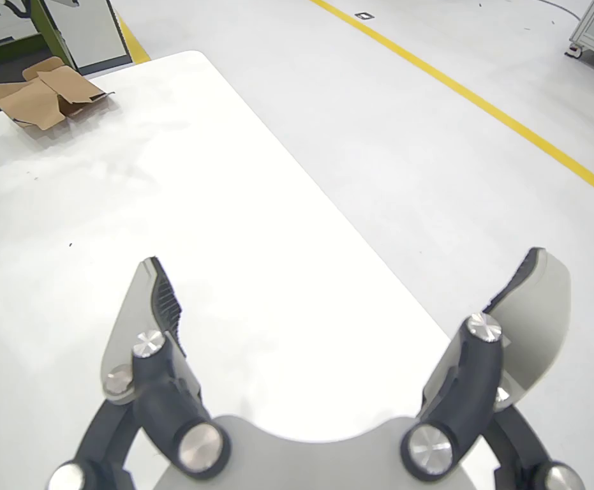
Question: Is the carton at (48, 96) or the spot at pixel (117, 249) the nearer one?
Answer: the spot at pixel (117, 249)

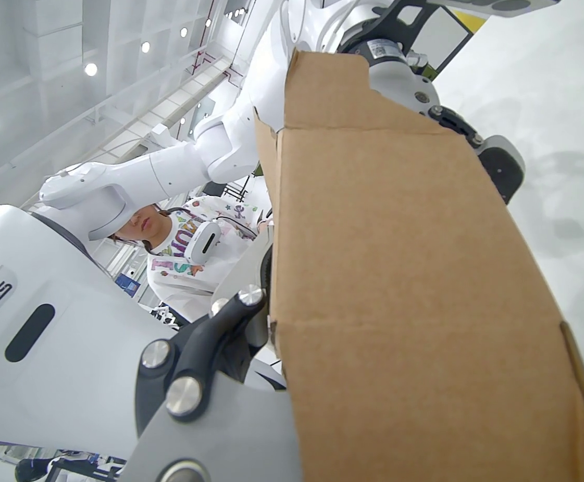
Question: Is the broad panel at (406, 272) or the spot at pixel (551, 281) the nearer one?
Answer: the broad panel at (406, 272)

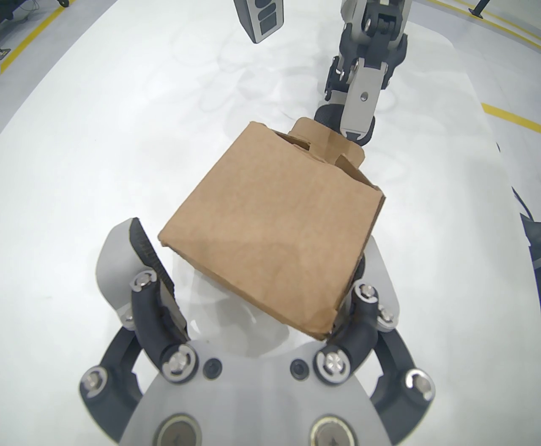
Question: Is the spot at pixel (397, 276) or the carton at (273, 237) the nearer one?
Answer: the carton at (273, 237)

